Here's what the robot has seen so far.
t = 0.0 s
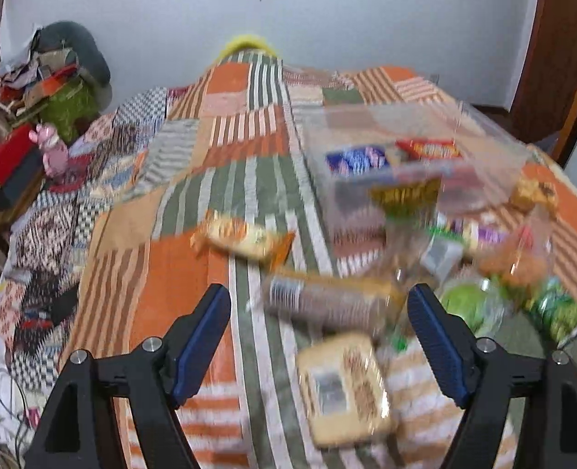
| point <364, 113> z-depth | 34.6 cm. |
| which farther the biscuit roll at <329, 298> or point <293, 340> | Point <293, 340>. |
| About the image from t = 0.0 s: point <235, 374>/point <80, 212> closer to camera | Point <235, 374>. |
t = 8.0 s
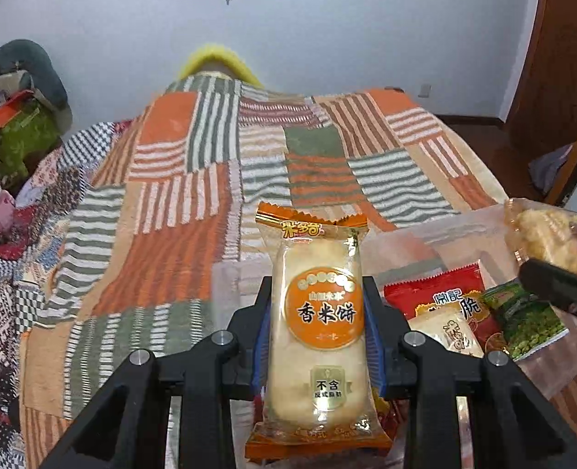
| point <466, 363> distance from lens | 6.5 cm. |
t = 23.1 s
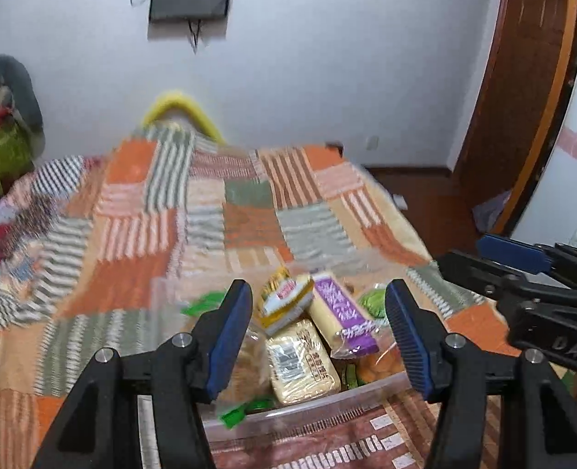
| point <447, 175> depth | 213.6 cm. |
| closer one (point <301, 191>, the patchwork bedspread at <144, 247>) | The patchwork bedspread at <144, 247>. |
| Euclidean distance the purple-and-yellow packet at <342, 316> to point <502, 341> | 24.8 cm. |
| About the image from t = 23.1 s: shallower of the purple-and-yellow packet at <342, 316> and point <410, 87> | The purple-and-yellow packet at <342, 316>. |
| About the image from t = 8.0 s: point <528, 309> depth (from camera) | 15.4 cm. |
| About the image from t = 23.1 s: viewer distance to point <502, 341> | 27.3 cm. |
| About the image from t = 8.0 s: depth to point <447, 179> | 43.2 cm. |
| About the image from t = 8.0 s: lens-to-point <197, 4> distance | 94.0 cm. |
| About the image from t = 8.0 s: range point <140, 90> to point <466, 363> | 161.4 cm. |
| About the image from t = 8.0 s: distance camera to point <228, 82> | 65.9 cm. |
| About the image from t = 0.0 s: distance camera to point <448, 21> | 123.2 cm. |
